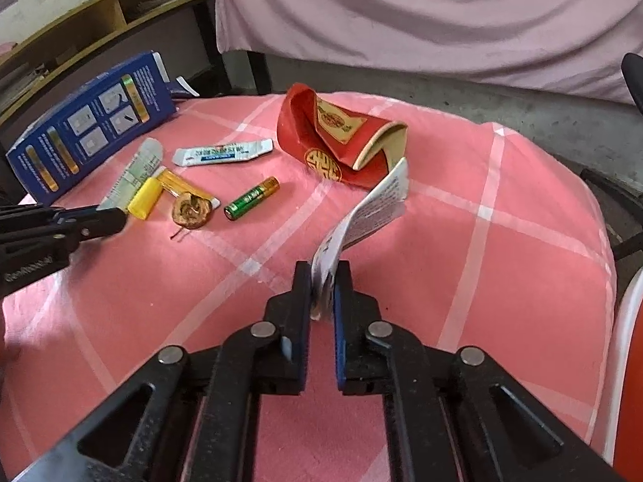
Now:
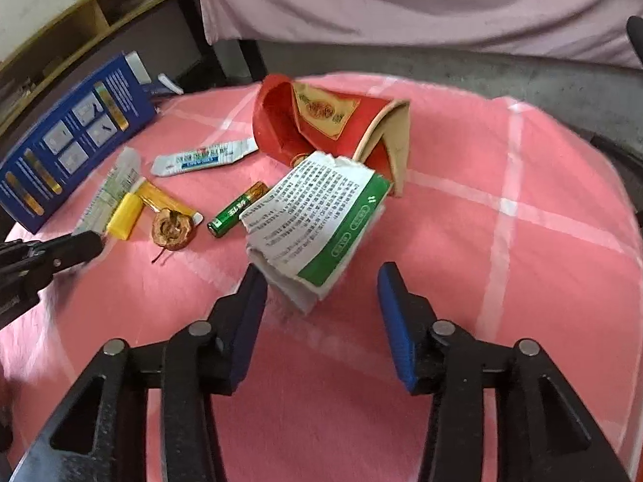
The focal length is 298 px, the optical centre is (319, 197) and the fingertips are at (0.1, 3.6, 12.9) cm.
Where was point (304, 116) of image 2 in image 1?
[320, 123]
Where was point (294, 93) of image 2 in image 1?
[315, 100]
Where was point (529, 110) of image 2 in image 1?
[512, 134]
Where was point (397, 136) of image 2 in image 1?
[395, 149]
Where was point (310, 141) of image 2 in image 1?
[326, 142]
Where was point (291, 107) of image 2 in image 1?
[312, 111]
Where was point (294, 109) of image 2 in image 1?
[314, 114]
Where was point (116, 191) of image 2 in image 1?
[139, 174]
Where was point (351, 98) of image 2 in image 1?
[358, 115]
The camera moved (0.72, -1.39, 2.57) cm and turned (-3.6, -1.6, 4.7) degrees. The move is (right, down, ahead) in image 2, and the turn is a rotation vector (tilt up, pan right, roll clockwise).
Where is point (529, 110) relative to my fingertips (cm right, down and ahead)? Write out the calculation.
Match in image 1: (512, 134)
Lens distortion: too large to triangulate
Depth ≈ 16.4 cm
Right of the camera ≈ 14.8 cm
Down from the camera ≈ -6.1 cm
From the fingertips = (right, down, depth) - fingertips = (14.8, -6.1, 16.4) - (0.1, 3.6, 12.9) = (14.7, -9.7, 3.5) cm
Between the fingers? no
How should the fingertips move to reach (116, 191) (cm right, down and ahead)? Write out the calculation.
Match in image 1: (139, 174)
Lens distortion: too large to triangulate
Depth ≈ 17.5 cm
Right of the camera ≈ -14.4 cm
Down from the camera ≈ -0.5 cm
From the fingertips = (right, down, depth) - fingertips = (-14.4, -0.5, 17.5) - (0.1, 3.6, 12.9) = (-14.5, -4.1, 4.6) cm
Between the fingers? no
